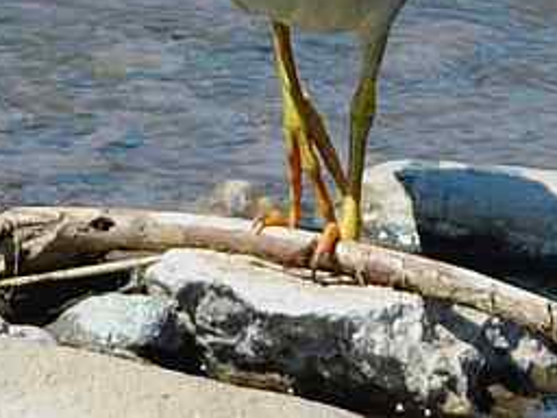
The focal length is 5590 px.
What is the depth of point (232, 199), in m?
13.41
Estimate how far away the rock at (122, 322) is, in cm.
1132.0
